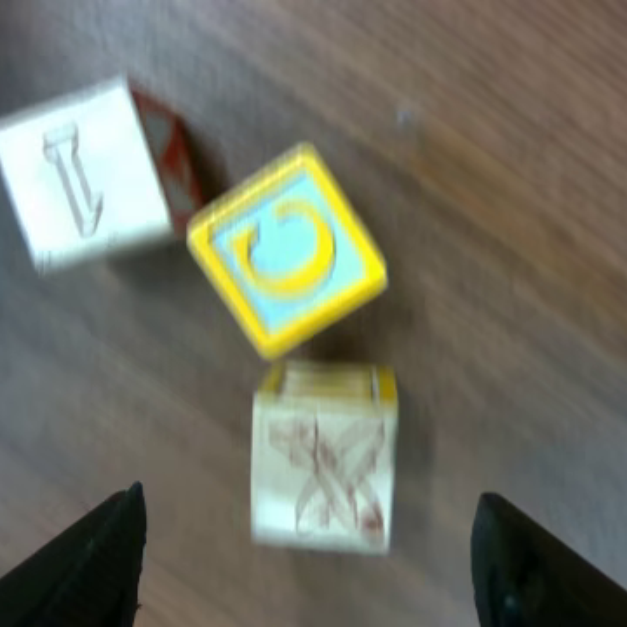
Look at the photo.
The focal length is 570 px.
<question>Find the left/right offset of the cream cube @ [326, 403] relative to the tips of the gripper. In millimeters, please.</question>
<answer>4 mm to the right.</answer>
